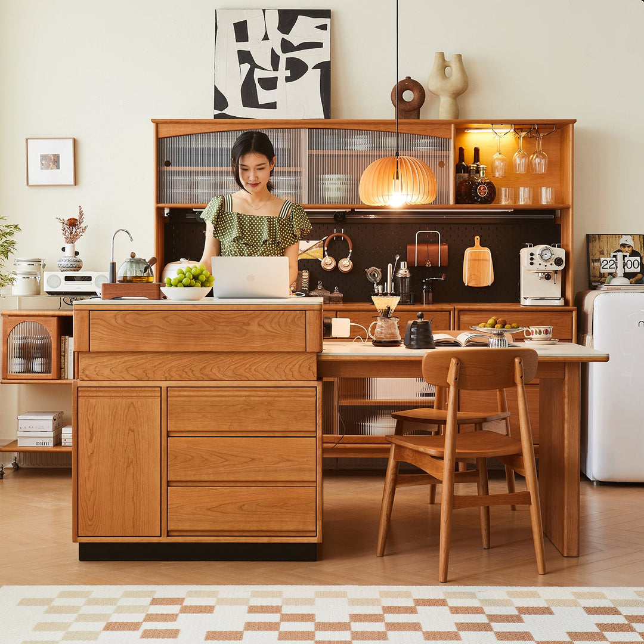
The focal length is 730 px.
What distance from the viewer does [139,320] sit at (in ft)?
9.33

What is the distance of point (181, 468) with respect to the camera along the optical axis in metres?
2.87

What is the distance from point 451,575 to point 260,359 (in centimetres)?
110

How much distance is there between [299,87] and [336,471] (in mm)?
2503

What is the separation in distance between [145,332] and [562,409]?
1698 mm

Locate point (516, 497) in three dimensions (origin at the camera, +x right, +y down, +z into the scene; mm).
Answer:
(721, 650, 2711)

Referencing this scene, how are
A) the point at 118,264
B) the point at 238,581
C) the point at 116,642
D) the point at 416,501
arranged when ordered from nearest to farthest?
1. the point at 116,642
2. the point at 238,581
3. the point at 416,501
4. the point at 118,264

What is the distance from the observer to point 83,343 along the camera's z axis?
112 inches

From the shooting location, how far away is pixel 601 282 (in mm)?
4801

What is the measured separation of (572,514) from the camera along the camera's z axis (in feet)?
9.64

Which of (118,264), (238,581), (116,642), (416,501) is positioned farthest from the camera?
(118,264)

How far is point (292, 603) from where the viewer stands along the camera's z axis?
2.50 m

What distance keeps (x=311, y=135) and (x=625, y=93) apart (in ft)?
6.97

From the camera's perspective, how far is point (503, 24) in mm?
4863

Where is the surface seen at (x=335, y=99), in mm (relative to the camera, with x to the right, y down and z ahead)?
(90, -1493, 4895)

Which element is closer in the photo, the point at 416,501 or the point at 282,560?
the point at 282,560

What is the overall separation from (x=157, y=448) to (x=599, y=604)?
1701 mm

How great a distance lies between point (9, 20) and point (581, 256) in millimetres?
4130

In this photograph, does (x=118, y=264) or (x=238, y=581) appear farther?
(x=118, y=264)

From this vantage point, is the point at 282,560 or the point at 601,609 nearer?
the point at 601,609

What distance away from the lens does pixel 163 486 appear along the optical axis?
113 inches

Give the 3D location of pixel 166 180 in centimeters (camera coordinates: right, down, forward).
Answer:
(-99, -90, 466)

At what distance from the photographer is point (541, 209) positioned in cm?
471
